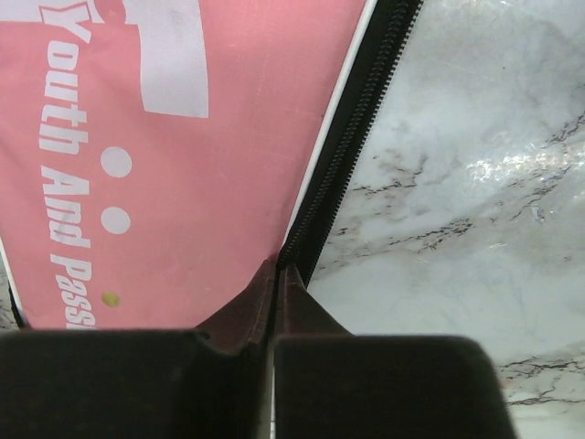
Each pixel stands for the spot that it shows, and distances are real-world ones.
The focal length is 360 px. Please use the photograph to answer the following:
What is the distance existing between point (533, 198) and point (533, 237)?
1.6cm

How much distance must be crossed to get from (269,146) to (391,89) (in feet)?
0.16

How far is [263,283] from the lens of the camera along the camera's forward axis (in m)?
0.12

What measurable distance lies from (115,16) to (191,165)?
59mm

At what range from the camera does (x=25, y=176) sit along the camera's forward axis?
0.540 ft

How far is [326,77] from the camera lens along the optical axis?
12.4cm

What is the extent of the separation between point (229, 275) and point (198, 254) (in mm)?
17

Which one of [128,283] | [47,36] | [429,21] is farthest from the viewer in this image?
[128,283]

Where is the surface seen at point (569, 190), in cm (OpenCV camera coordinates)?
(9.7, -1.2, 12.5)

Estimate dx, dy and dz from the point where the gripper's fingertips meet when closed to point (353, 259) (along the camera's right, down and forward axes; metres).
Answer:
(0.031, -0.004, 0.003)

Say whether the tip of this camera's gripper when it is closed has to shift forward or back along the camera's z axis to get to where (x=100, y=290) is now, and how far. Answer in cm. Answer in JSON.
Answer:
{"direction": "forward", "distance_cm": 3.6}

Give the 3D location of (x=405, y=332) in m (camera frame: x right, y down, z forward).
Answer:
(0.050, 0.049, 0.162)

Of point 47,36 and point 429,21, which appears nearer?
point 429,21

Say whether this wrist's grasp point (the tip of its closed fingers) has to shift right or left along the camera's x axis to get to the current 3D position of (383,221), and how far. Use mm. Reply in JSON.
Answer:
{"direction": "right", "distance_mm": 42}

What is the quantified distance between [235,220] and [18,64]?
10.6cm

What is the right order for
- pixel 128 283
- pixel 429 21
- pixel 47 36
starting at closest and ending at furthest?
pixel 429 21, pixel 47 36, pixel 128 283

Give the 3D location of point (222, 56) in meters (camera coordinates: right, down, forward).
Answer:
(-0.026, -0.060, 0.128)

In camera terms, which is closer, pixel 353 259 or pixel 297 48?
pixel 297 48

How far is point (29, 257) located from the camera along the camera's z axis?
0.603 feet

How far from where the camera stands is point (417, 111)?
0.12m

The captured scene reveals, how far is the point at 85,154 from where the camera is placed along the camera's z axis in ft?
0.51

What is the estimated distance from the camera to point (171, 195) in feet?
0.51

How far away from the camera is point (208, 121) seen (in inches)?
5.45

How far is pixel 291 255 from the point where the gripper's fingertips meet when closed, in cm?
0.7

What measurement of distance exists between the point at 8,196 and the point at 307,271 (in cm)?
14.8

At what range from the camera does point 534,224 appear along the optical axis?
132 millimetres

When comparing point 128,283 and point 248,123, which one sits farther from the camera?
point 128,283
